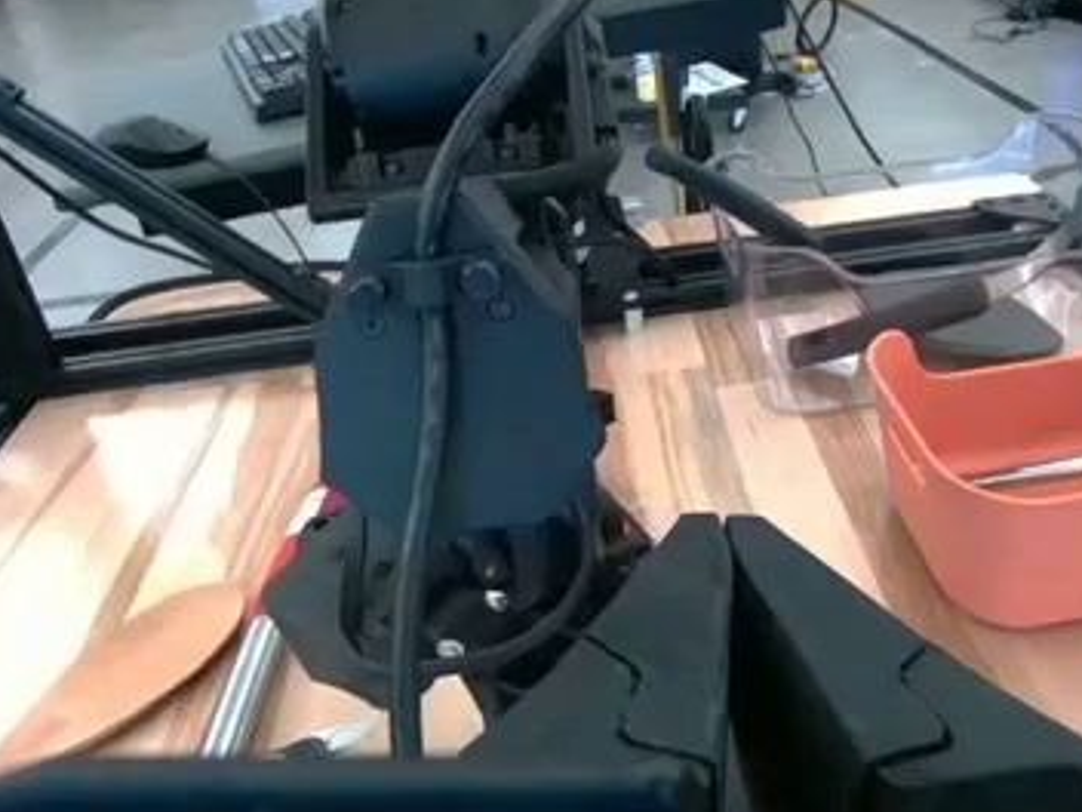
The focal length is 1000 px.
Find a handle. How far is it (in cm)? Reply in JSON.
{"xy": [954, 302], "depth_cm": 55.9}
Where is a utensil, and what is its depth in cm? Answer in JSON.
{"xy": [127, 672], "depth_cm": 43.6}
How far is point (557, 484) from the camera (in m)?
0.23
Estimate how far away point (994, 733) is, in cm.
6.0
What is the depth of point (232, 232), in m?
0.65
